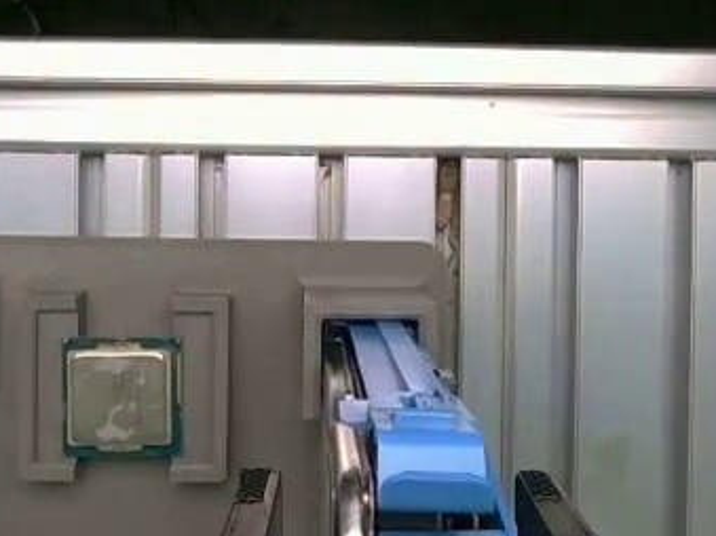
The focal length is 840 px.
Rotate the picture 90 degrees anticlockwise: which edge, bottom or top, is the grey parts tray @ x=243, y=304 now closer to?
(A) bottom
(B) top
(A) bottom
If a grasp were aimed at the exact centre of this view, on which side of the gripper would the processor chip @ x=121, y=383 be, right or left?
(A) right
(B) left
(B) left
